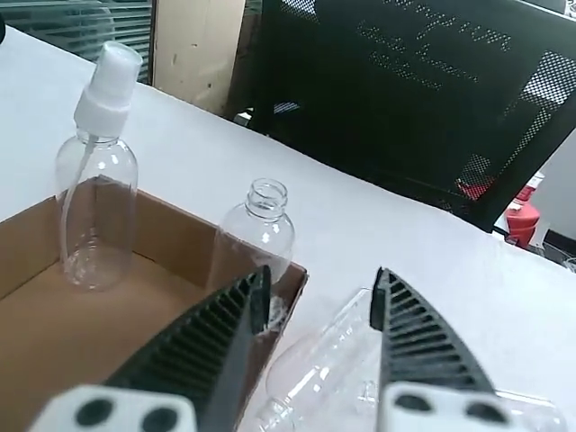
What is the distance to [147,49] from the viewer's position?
1044mm

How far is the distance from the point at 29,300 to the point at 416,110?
1.527 feet

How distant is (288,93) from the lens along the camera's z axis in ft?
2.01

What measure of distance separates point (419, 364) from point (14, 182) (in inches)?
12.92

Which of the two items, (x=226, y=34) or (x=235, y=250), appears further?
(x=226, y=34)

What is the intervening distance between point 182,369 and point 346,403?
0.18 meters

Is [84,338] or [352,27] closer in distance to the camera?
[84,338]

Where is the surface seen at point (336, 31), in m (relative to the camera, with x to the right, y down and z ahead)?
(0.053, -0.243, 0.534)

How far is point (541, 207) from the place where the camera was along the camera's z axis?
1720 millimetres

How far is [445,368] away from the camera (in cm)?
8.8

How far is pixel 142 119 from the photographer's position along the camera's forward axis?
17.31 inches

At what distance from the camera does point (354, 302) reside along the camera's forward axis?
307 millimetres

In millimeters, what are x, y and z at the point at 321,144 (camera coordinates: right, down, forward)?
(39, -109, 615)

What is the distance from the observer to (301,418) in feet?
0.73

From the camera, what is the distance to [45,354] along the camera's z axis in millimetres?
210

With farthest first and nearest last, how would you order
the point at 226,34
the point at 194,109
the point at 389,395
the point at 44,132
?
the point at 226,34
the point at 194,109
the point at 44,132
the point at 389,395

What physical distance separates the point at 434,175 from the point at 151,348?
1.721 feet

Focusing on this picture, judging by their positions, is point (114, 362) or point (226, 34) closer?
point (114, 362)

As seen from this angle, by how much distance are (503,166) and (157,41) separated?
88.8 cm

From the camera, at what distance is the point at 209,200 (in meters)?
0.36

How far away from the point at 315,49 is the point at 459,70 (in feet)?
0.63

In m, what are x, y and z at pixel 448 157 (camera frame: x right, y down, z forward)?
(0.203, -0.078, 0.541)

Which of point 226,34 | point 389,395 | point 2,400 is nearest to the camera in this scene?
point 389,395
